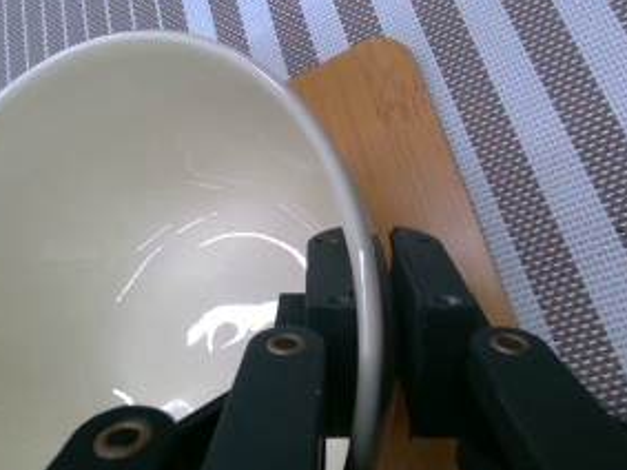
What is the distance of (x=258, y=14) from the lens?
175mm

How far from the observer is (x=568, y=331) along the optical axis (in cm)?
11.2

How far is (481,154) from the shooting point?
0.425 feet

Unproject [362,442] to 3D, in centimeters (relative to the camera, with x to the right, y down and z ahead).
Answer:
(0.7, 3.0, 6.9)

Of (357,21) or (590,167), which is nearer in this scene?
(590,167)

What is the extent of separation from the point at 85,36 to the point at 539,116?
0.193 metres

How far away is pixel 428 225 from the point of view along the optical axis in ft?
0.420

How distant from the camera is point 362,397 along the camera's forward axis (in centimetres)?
7.0

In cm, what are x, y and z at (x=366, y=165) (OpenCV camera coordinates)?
(1.6, -2.0, 14.0)

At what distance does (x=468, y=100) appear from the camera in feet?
0.441

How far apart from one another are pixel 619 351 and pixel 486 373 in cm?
6.4

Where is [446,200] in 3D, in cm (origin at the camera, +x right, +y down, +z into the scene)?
(3.5, -0.9, 12.7)

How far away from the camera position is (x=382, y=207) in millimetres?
135

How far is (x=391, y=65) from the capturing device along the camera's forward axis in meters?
0.143

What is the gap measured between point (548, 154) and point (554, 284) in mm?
34

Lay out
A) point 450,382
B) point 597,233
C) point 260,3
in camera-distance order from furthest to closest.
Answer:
point 260,3
point 597,233
point 450,382

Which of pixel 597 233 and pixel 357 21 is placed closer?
pixel 597 233

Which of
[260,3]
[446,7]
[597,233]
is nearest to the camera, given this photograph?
[597,233]

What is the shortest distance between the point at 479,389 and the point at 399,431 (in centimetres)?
6.0

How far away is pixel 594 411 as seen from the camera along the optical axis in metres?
0.055

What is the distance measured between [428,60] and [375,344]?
10.1cm

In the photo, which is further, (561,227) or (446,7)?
(446,7)

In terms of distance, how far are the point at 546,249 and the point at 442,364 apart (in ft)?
0.199
